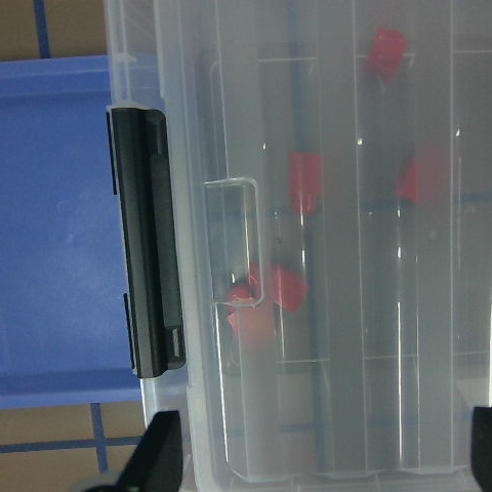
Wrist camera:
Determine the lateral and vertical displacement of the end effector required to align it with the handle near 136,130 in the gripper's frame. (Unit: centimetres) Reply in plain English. For a straight-on approach to the handle near 136,130, shift the end effector 10.7 centimeters left and 11.4 centimeters up.
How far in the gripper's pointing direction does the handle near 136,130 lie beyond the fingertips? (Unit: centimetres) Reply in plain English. In the pointing direction, the distance still to close between the jaws and the handle near 136,130 is 14.9 centimeters.
